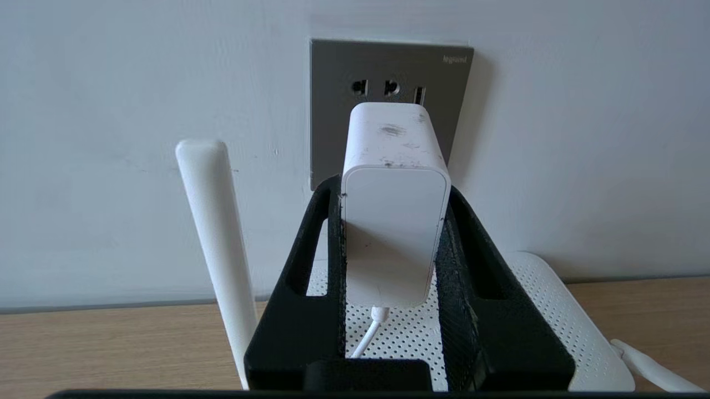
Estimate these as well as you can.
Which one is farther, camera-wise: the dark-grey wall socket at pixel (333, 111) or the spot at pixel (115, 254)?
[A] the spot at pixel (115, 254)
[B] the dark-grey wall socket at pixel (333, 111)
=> [A]
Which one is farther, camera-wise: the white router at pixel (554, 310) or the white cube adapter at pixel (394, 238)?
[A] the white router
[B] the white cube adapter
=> [A]
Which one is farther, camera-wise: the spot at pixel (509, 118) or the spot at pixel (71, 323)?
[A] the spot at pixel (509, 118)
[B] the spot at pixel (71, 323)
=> [B]
